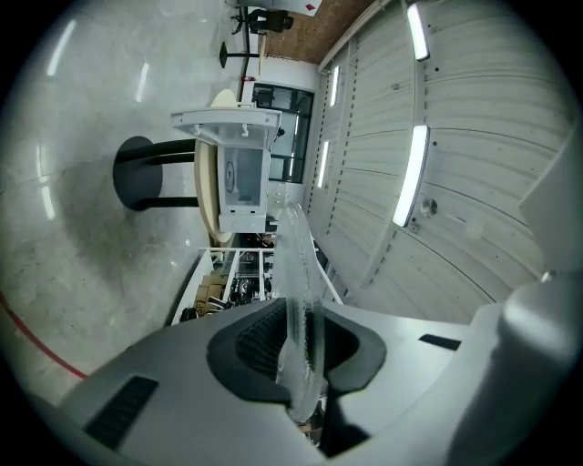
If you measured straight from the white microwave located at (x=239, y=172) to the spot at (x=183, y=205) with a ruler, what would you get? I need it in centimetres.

56.3

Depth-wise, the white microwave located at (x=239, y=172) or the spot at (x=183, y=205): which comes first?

white microwave located at (x=239, y=172)

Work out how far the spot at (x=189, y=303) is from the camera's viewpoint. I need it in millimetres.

1359

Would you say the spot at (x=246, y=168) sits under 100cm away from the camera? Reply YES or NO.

YES.

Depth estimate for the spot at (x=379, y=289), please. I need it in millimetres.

2254

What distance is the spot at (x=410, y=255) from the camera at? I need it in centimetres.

172.5

